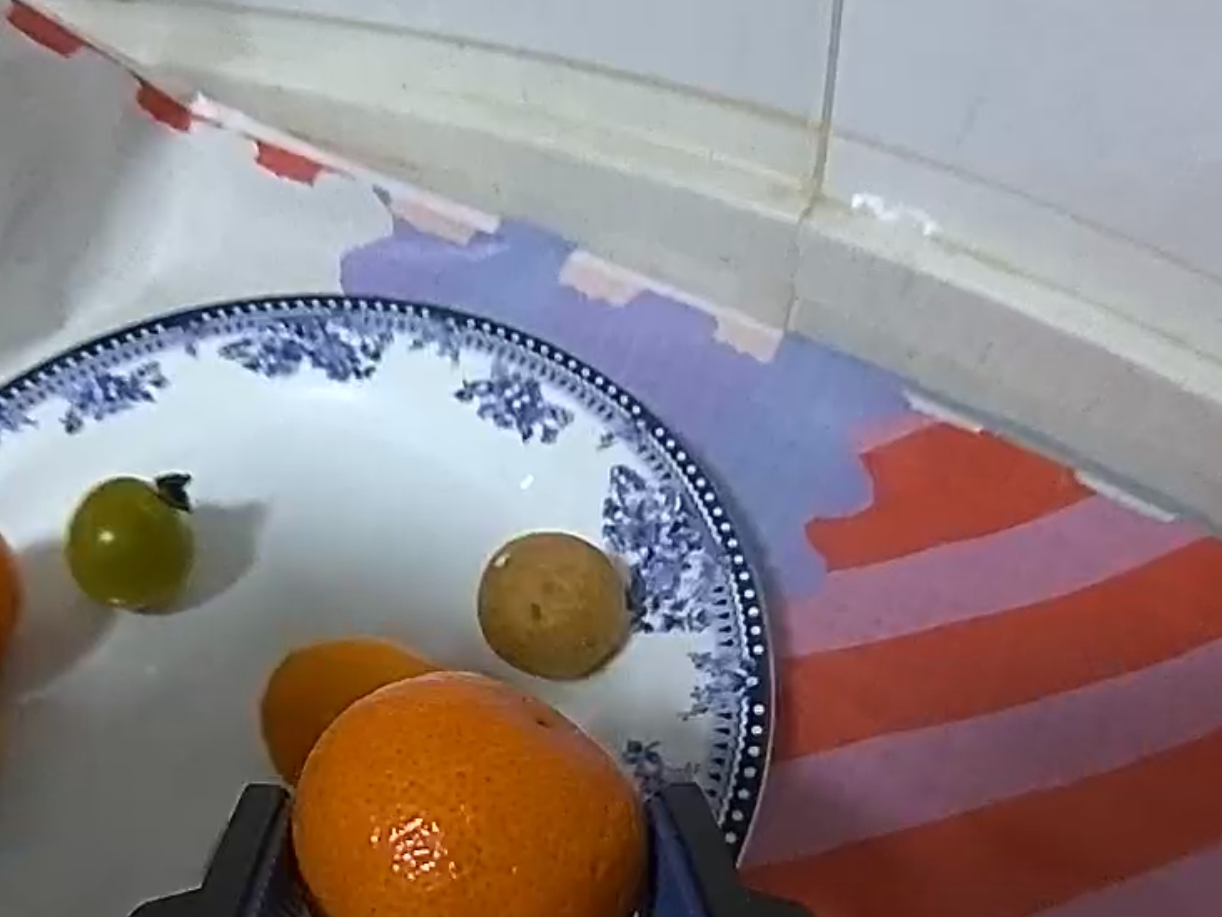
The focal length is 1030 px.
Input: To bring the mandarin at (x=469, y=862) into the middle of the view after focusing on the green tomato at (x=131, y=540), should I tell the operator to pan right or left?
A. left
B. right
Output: B.
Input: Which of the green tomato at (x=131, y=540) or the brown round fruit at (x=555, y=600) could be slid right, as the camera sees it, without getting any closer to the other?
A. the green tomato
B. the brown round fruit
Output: B.
